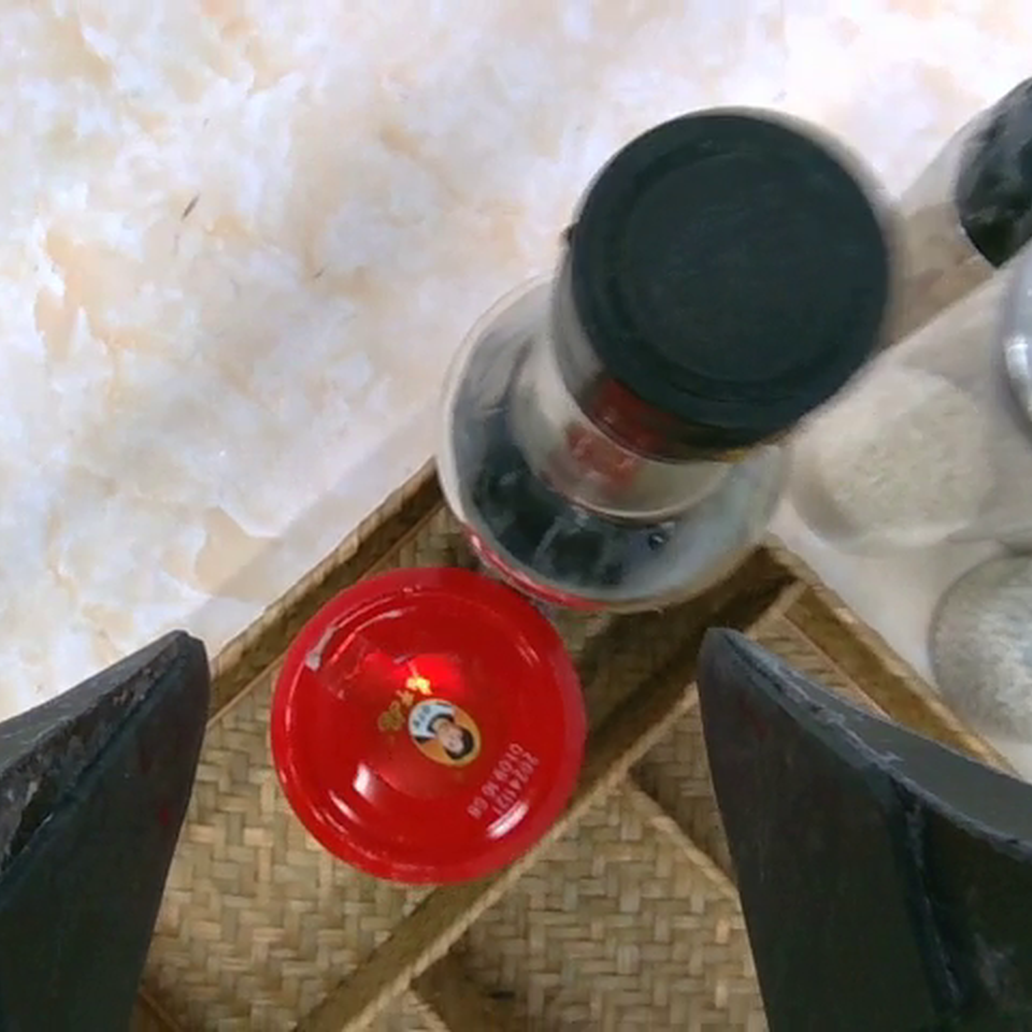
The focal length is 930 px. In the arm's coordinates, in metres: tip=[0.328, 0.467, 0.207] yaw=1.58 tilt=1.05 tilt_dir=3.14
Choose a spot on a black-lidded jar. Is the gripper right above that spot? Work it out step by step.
Black-lidded jar: pixel (639, 375)
Spot straight below the gripper: (453, 660)
Gap right in the image ≈ 0.017 m
Gap up in the image ≈ 0.022 m
Image right, in the arm's axes = (cos(yaw), sin(yaw)) = (cos(1.58), sin(1.58)) = (-0.009, 1.000)
Image up, in the arm's axes = (-sin(yaw), cos(yaw)) = (-1.000, -0.009)
Move = gap right · image right + gap up · image up = 0.017 · (-0.009, 1.000) + 0.022 · (-1.000, -0.009) = (-0.022, 0.017) m
Goal = tip + move = (0.328, 0.467) + (-0.022, 0.017) = (0.306, 0.484) m
Length of the move = √((-0.022)² + 0.017²) = 0.028 m
Lined up (within 0.02 m)? 0.028 ≥ 0.02, so no
